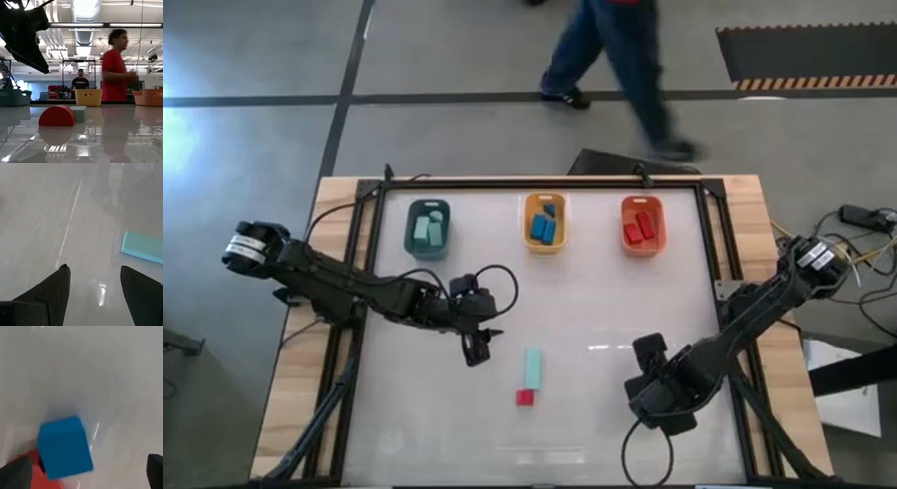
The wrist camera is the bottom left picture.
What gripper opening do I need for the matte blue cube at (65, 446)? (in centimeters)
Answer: 2.9
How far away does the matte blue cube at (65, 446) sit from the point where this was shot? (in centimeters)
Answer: 13.7
